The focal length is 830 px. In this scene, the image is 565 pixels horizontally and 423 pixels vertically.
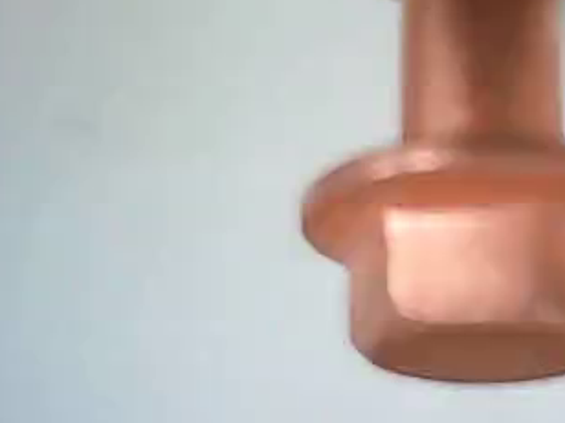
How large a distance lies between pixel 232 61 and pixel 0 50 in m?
0.050

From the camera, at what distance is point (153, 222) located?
0.190 metres

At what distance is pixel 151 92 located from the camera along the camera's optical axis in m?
0.181

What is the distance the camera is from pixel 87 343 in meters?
0.195

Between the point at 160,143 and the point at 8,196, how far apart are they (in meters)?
0.035

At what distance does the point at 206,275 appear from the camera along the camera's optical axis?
0.644 feet

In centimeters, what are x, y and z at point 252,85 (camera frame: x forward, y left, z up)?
(18.6, 0.7, 2.8)

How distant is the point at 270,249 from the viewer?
0.198 metres

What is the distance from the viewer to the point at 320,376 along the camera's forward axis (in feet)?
0.684

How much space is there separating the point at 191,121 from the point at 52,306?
53 millimetres

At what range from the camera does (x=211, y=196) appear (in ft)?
0.628

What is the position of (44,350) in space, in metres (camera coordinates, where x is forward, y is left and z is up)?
(0.193, 0.055, -0.032)

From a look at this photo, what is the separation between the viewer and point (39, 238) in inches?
7.31
